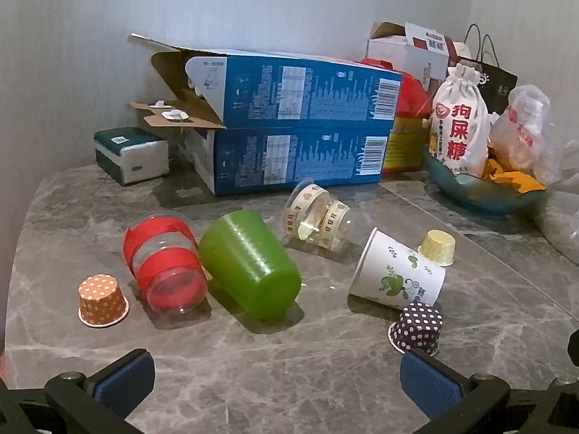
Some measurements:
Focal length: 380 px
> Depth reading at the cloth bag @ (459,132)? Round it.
54 cm
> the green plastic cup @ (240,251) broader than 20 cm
No
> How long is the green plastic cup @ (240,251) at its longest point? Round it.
10 cm
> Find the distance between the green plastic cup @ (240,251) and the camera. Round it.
32 cm
